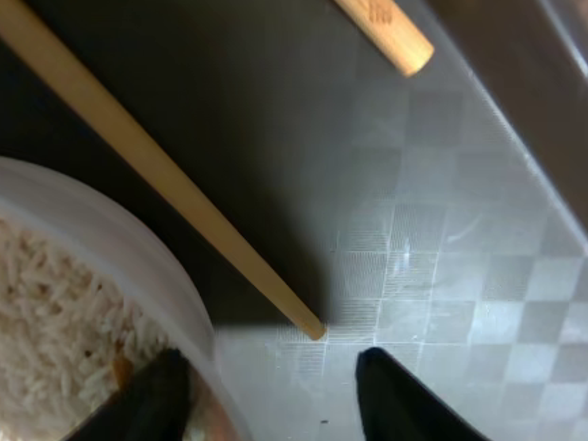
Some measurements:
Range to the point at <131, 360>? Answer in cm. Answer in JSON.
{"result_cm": 8.6}

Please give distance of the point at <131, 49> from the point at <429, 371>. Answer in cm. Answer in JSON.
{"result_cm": 10.6}

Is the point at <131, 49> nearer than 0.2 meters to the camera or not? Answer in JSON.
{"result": true}

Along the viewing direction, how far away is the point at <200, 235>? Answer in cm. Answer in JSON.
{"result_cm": 9.9}

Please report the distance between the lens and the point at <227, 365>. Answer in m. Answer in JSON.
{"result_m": 0.112}

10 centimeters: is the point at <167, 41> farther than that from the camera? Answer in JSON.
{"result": false}

